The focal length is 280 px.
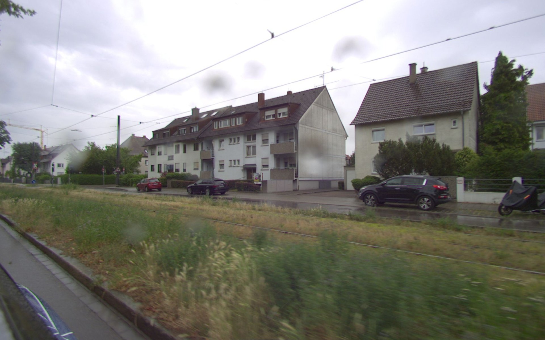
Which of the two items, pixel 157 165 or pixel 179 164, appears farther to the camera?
pixel 157 165

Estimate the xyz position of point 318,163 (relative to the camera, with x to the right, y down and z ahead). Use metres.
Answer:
(5.77, -0.58, 32.46)

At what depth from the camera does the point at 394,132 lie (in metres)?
23.3

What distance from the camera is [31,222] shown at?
27.2ft

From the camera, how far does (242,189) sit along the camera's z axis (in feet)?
90.9

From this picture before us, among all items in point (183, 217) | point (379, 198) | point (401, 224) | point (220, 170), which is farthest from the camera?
point (220, 170)

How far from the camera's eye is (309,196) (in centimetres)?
2459

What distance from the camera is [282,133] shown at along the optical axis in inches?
1286

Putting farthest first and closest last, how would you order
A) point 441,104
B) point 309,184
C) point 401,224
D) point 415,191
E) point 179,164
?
1. point 179,164
2. point 309,184
3. point 441,104
4. point 415,191
5. point 401,224

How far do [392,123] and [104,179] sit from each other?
5484 cm

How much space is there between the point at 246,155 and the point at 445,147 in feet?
69.3

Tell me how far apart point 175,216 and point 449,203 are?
12.0 metres

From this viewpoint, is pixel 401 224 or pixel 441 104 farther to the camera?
pixel 441 104

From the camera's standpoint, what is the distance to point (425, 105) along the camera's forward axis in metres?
22.8

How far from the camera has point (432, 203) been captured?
46.8 ft

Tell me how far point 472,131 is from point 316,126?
14.9 meters

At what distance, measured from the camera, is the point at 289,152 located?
29.5 m

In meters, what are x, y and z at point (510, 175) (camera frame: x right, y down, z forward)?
(12.88, 0.34, 15.06)

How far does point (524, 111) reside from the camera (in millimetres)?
22540

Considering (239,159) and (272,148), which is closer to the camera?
(272,148)

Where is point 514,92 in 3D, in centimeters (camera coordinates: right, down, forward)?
(1922, -584, 2213)

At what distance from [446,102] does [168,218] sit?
2182 cm

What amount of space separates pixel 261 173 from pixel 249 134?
495 centimetres
